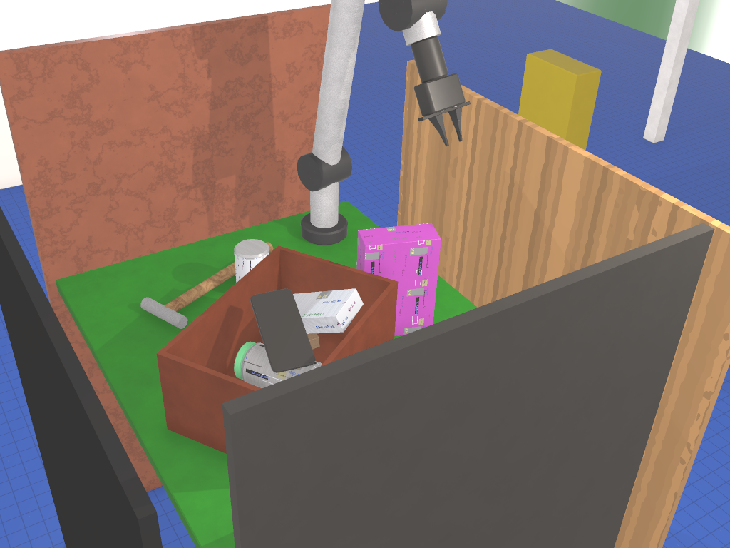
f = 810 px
The hammer at (188, 297) vs the phone at (282, 330), which is nearer the lens?
=> The phone
The surface at (76, 153) vs the surface at (444, 265), which is nearer the lens?
=> The surface at (76, 153)
The surface at (664, 73) vs the surface at (425, 252), which is nearer the lens?
=> The surface at (425, 252)
The surface at (307, 284) vs the surface at (224, 441), which is nearer the lens?
=> The surface at (224, 441)
